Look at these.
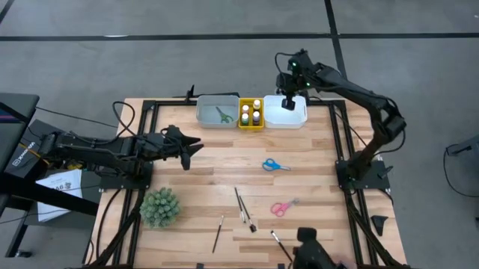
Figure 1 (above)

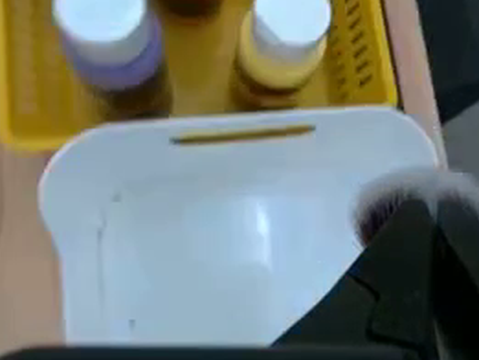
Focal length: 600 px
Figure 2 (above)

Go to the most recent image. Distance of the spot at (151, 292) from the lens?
around 11.2 inches

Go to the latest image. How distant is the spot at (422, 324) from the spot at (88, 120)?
around 9.4 inches

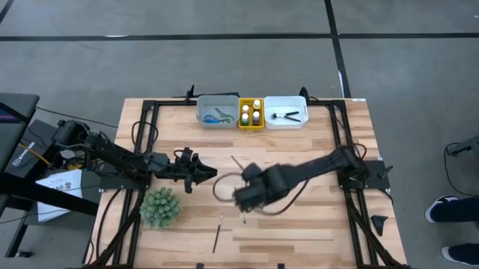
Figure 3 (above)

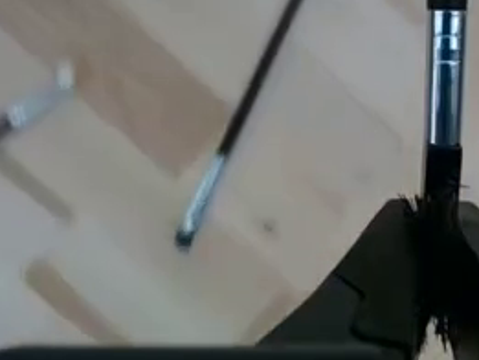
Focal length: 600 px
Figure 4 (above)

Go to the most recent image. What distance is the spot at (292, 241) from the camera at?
around 12.0 inches

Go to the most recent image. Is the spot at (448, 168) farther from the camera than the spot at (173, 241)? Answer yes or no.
no

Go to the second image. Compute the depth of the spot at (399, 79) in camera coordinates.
around 11.9 inches

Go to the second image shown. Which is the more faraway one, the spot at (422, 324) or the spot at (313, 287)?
the spot at (313, 287)

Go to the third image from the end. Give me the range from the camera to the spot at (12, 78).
around 9.5 inches

